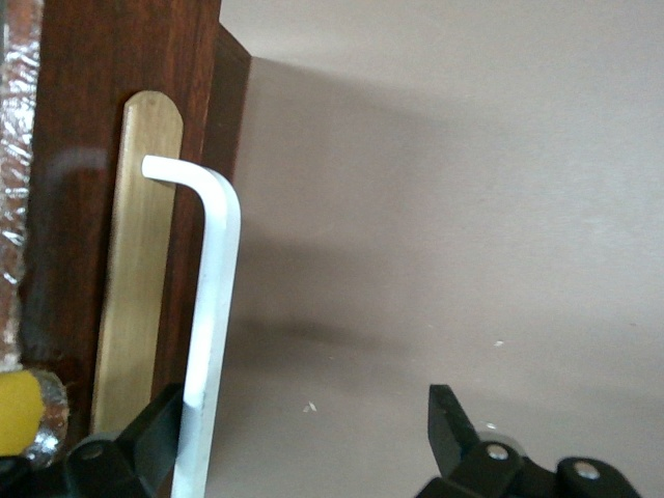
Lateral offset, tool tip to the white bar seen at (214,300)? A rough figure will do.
left: 1 inch
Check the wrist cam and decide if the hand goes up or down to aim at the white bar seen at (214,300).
up
